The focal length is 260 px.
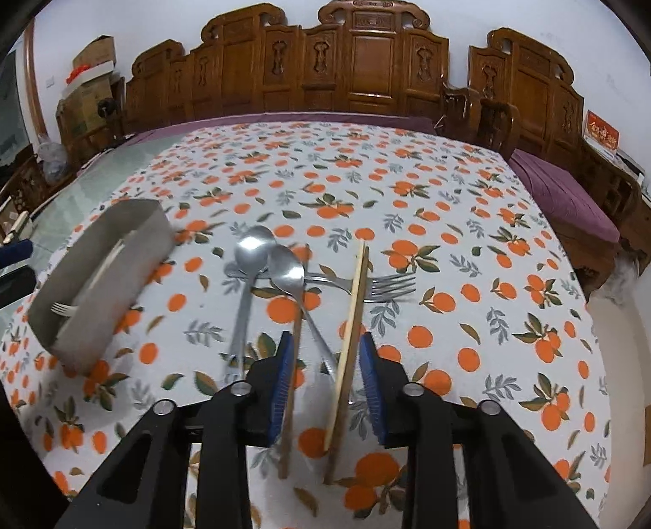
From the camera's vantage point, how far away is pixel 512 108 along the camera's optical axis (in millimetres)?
479

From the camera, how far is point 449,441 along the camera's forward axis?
1.95 inches

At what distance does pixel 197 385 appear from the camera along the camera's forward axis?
16.3 centimetres

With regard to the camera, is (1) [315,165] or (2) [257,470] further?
(1) [315,165]

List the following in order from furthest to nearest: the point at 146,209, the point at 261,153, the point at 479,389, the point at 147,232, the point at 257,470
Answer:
the point at 261,153
the point at 146,209
the point at 147,232
the point at 479,389
the point at 257,470

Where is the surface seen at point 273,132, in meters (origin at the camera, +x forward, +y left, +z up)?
(0.540, 0.120, 0.308)

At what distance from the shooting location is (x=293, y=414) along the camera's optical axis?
15.2 centimetres

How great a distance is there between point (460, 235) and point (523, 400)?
196 millimetres

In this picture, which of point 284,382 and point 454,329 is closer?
point 284,382

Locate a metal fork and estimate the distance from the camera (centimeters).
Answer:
(391,285), 22.7 centimeters

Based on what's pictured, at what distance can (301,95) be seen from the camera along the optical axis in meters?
1.075

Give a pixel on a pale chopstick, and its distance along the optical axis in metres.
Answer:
(353, 321), 0.198 metres

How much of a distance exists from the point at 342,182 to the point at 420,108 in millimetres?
957

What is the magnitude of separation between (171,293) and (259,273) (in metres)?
0.093

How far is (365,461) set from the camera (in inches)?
5.05

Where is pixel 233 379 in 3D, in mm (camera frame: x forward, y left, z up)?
(169, 68, -83)

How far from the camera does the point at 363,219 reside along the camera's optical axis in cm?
29.4

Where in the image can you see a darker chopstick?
[297, 333]

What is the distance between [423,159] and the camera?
0.423 meters

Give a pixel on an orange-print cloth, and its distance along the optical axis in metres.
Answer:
(412, 182), 0.361 metres

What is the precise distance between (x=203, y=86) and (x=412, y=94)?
1144mm
